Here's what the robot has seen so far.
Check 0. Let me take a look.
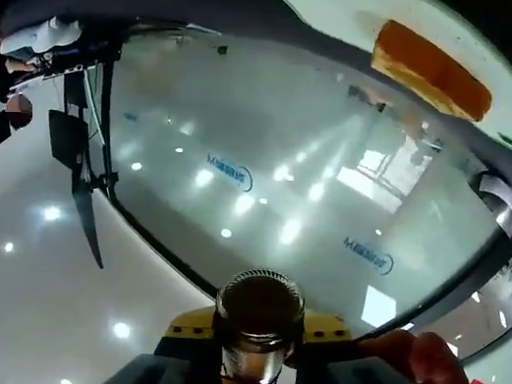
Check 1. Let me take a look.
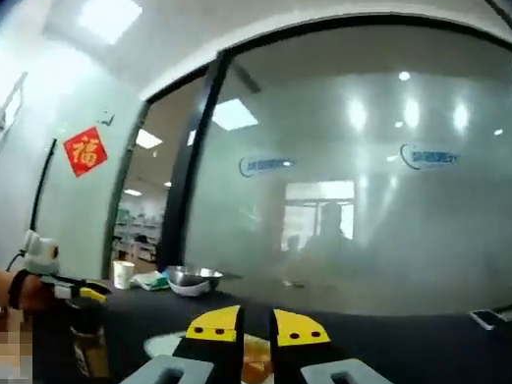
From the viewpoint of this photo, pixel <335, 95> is 77.6 centimetres away.
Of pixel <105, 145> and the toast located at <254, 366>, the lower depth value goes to the toast located at <254, 366>.
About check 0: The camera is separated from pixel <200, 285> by 136.9 centimetres.
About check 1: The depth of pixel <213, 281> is 58.7 centimetres.
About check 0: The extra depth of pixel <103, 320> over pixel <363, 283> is 23.5 centimetres.
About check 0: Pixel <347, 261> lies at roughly 72.5 centimetres from the camera.
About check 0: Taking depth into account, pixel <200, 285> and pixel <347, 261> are 107.8 centimetres apart.
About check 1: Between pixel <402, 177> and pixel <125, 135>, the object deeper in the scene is pixel <125, 135>.
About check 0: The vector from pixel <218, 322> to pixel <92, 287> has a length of 173.6 centimetres.
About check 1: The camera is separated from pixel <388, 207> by 57.1 centimetres.
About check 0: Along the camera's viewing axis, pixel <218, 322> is 7.8 centimetres out.
